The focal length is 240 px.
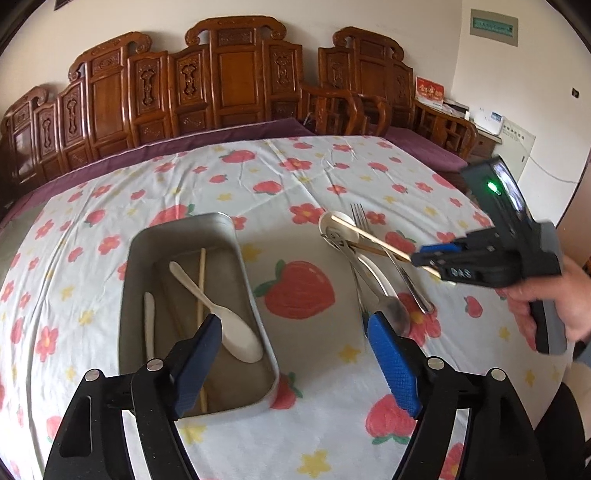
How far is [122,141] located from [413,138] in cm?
154.3

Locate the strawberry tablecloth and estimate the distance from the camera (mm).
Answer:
(296, 176), 447 mm

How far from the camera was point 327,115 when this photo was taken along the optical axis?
2.967 ft

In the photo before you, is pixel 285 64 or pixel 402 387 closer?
pixel 402 387

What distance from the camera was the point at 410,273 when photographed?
0.918ft

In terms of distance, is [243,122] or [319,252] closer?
[319,252]

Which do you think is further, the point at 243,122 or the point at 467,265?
the point at 243,122

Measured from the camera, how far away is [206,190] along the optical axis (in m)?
0.400

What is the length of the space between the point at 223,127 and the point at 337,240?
107.4cm

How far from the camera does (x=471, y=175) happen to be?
14.6 centimetres

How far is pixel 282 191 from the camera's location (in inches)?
15.78

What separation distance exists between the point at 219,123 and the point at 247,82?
0.851 ft

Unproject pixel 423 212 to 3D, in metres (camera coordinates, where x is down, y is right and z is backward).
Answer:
(-0.054, 0.233, -0.391)

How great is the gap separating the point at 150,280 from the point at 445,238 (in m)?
0.433

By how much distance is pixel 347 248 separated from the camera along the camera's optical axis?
0.278 m

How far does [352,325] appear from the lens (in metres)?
0.224

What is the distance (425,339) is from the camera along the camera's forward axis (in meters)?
0.211

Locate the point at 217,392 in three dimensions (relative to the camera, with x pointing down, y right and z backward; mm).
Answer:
(129, -67, -166)
